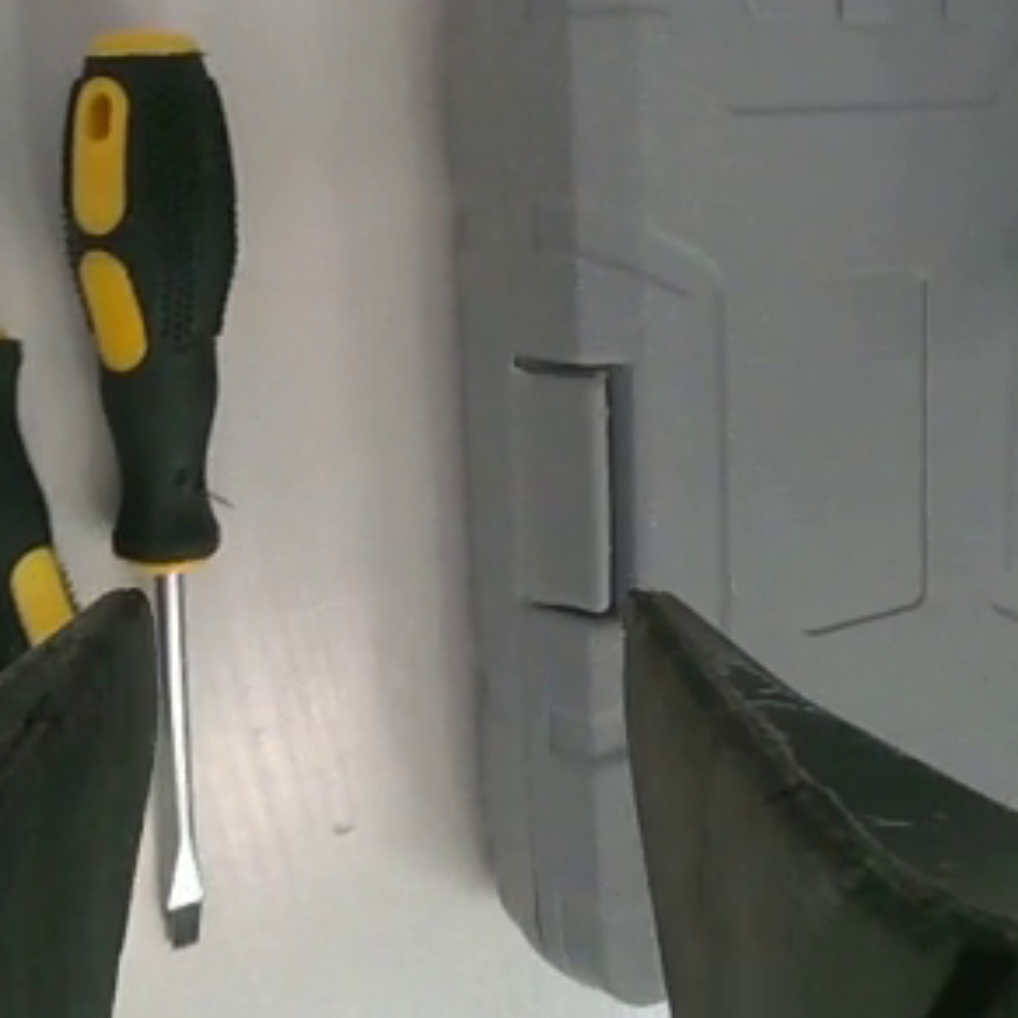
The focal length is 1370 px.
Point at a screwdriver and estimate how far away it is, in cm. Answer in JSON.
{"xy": [152, 208], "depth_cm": 20.0}
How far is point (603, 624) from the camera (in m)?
0.231
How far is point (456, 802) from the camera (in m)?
0.272
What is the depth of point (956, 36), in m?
0.243
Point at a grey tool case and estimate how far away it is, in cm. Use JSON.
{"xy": [757, 113], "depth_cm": 22.3}
